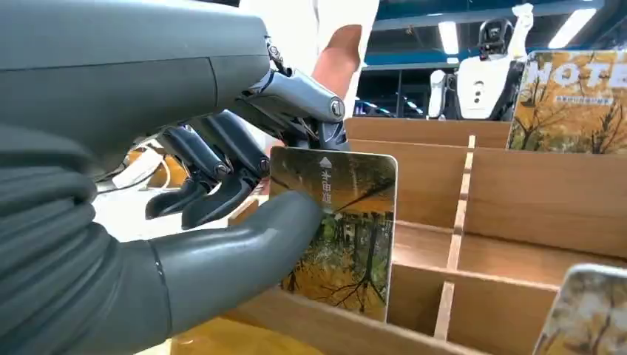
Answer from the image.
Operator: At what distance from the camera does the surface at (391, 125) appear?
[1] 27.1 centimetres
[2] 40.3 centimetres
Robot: [1] 27.1 centimetres
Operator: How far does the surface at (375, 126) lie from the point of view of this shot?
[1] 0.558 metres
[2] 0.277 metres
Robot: [2] 0.277 metres
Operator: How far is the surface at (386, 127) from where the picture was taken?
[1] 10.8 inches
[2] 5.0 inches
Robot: [1] 10.8 inches
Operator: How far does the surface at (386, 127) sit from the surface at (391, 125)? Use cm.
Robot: 0.5 centimetres
